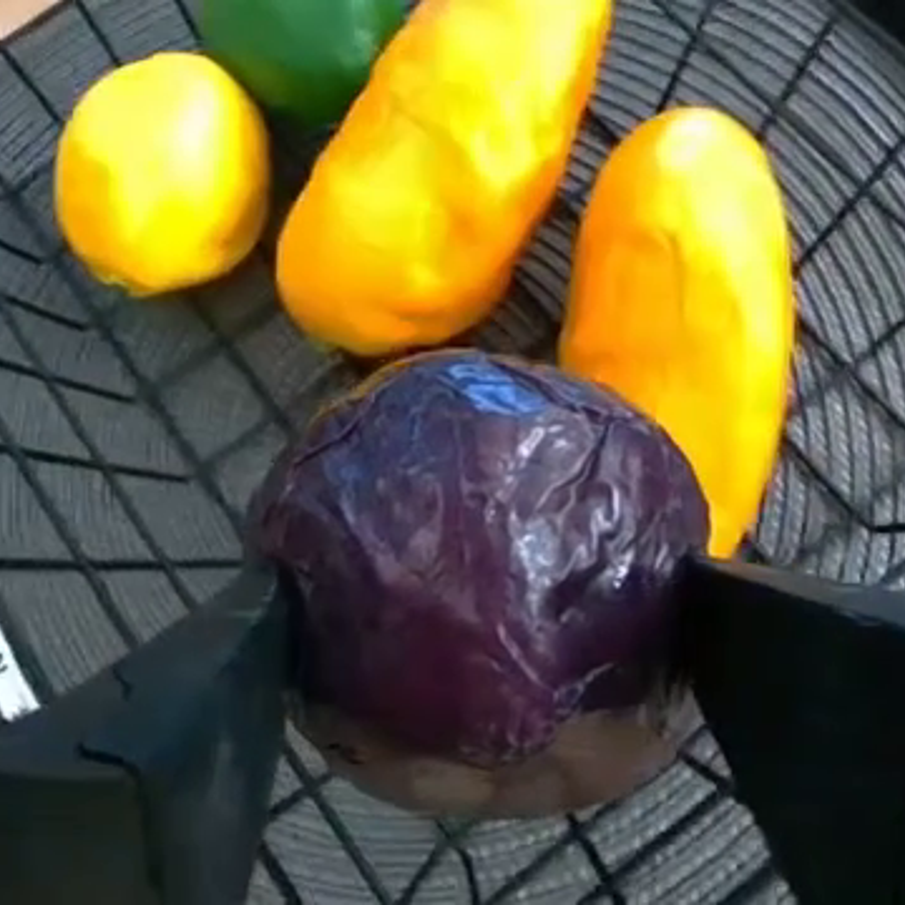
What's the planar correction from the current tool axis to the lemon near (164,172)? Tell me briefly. Go 71 mm left and 51 mm up.
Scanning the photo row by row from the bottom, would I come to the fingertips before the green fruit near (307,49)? Yes.
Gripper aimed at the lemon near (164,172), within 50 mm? no
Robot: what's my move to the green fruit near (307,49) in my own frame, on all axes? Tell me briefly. You'd move 37 mm left, 80 mm up and 135 mm forward.
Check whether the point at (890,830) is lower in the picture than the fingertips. Yes.
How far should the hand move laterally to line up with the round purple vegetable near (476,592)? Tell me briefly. Approximately 3 mm left.
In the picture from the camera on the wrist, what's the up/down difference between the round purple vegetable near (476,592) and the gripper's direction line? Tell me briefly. It's 10 mm up.
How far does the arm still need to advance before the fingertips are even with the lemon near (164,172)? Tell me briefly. Roughly 114 mm ahead of the tips.
